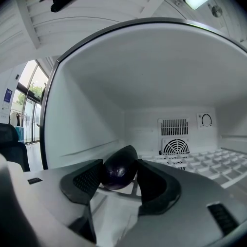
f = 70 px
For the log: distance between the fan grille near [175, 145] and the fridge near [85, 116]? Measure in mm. About 235 millimeters
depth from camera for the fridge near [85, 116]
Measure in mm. About 98 millimeters
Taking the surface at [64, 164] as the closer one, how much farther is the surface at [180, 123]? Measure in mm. About 130 millimeters
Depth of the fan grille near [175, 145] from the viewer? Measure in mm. About 187 millimeters
